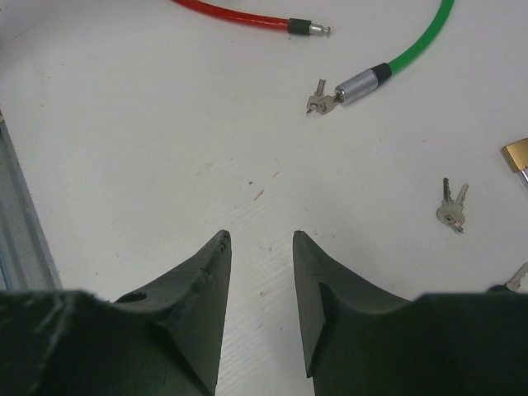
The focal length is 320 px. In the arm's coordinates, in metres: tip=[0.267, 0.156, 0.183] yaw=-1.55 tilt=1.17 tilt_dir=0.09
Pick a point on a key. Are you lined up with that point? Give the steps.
Key: pixel (450, 214)
Spot straight below the gripper: (293, 267)
Gap right in the image ≈ 0.147 m
Gap up in the image ≈ 0.046 m
Image right, in the arm's axes = (cos(yaw), sin(yaw)) = (cos(-1.55), sin(-1.55)) = (0.021, -1.000)
Image up, in the arm's axes = (-sin(yaw), cos(yaw)) = (1.000, 0.021)
Move = gap right · image right + gap up · image up = 0.147 · (0.021, -1.000) + 0.046 · (1.000, 0.021) = (0.049, -0.146) m
Goal = tip + move = (0.267, 0.156) + (0.049, -0.146) = (0.316, 0.010) m
Distance to move = √(0.049² + (-0.146)²) = 0.154 m
Lined up (within 0.02 m)? 0.154 ≥ 0.02, so no
